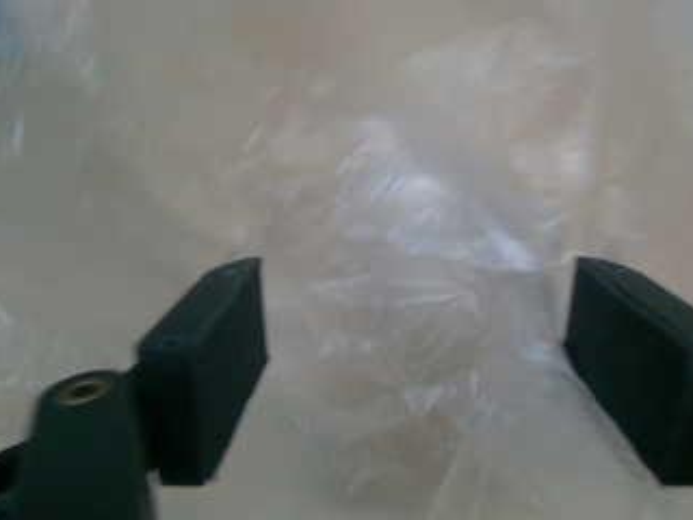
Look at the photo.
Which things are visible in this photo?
The photo shows crinkled, clear plastic over a pale beige background, along with the two dark jaws of a gripper.
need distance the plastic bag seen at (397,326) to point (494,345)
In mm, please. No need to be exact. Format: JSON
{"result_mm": 41}
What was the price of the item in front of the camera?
The price cannot be determined from the photo.
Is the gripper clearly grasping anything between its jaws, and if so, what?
No firm grasp is evident; the jaws are apart, with clear plastic between them.
